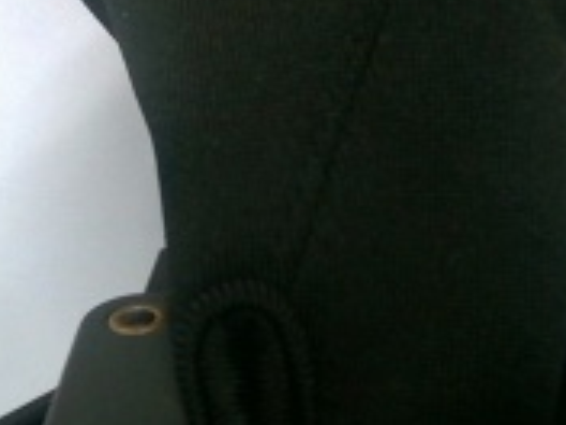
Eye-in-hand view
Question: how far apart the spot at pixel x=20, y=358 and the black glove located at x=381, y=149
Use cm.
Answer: roughly 14.4 cm

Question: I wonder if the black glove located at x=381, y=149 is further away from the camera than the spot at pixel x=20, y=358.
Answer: no

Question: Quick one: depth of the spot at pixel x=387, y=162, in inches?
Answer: roughly 2.7 in

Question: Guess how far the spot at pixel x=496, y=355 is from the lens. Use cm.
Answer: roughly 7.0 cm

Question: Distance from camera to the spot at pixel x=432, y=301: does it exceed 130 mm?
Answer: no

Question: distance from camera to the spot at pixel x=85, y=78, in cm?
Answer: roughly 20.5 cm

